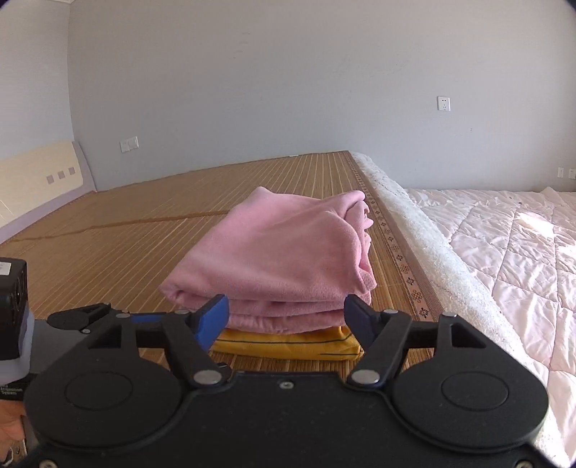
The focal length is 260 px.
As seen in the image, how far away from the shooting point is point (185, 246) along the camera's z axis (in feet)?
1.68

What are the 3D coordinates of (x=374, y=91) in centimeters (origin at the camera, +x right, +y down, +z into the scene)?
(50.3, -82.2, 131.3)

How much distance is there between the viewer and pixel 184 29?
1.23m

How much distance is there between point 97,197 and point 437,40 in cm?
237.6

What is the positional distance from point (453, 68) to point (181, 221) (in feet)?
5.57

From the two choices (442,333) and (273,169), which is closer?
(442,333)

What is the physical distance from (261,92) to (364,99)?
58.8cm

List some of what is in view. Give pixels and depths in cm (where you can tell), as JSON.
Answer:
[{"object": "folded yellow striped garment", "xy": [288, 344], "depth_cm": 20.6}, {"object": "folded pink fleece garment", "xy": [280, 259]}]

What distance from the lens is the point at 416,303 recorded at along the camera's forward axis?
270mm

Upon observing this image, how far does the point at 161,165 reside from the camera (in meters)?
1.65

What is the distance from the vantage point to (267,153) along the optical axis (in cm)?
154.5

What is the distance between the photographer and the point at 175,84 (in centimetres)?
140.3

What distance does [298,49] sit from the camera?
1.25m

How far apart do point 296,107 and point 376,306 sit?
1392 mm

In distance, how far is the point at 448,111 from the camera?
50.54 inches

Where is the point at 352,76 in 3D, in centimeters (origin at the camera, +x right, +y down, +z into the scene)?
(37.7, -90.3, 129.1)

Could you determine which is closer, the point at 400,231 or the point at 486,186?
the point at 400,231

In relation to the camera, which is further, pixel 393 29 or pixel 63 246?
pixel 393 29
